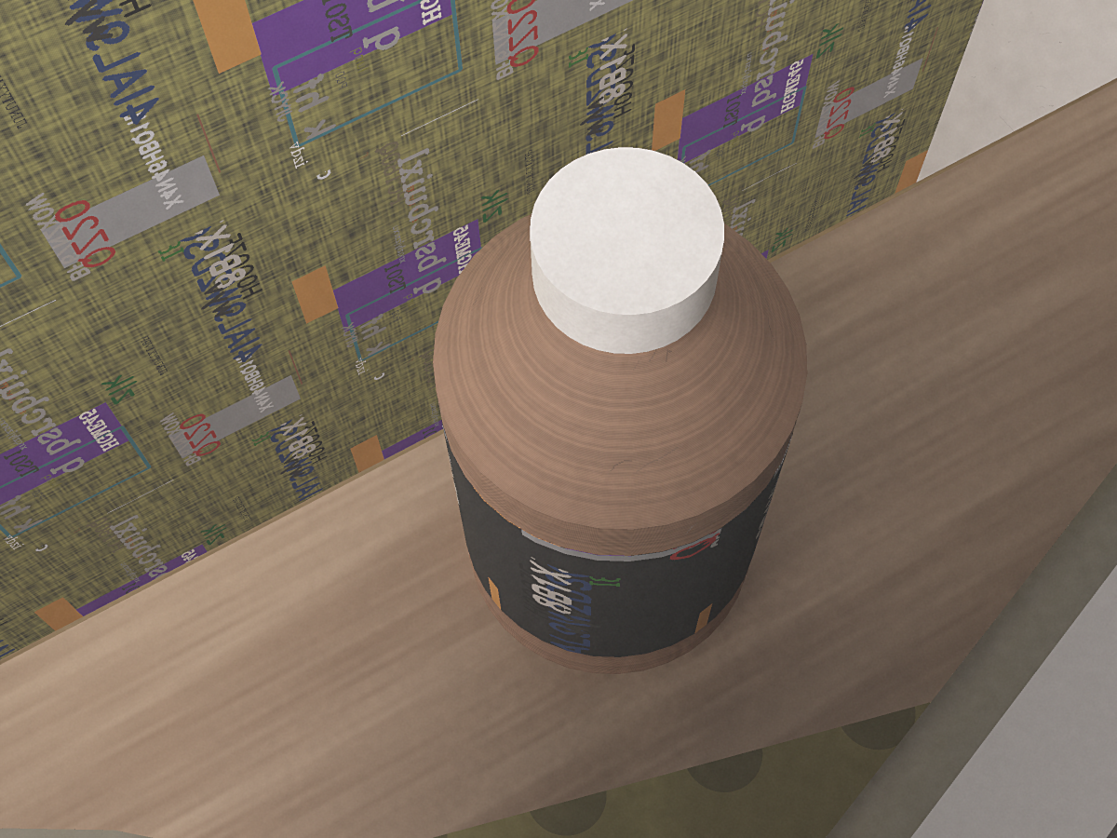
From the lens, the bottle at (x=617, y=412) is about 25cm away.
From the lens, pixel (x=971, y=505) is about 36cm away.
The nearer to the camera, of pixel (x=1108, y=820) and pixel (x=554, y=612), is pixel (x=1108, y=820).
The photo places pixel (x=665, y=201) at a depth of 23cm.
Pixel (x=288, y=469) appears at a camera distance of 72cm.
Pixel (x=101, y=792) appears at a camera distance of 34cm.
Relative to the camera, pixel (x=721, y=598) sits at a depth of 32cm.
